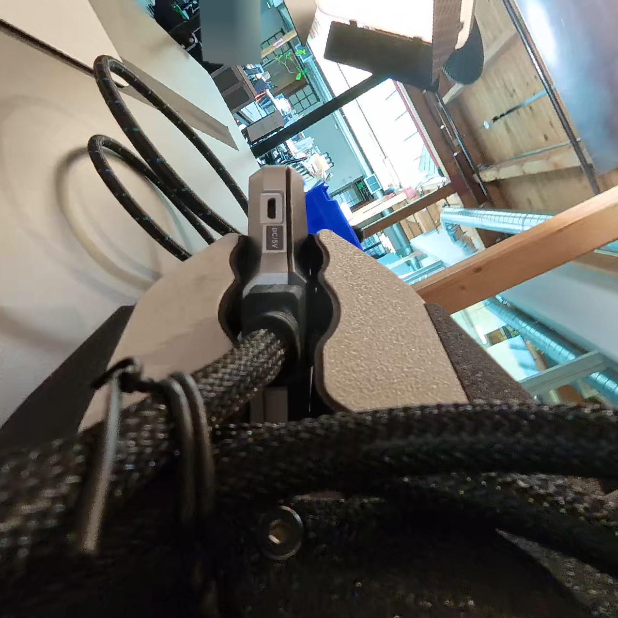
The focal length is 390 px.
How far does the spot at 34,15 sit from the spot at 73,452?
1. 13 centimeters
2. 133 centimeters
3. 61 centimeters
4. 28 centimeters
4
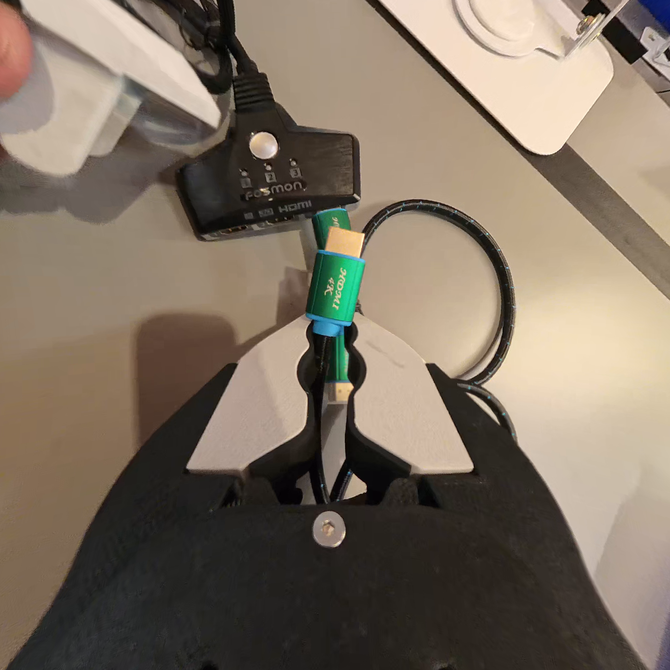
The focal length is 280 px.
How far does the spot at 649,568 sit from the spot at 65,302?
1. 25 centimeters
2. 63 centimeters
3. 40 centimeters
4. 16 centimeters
3
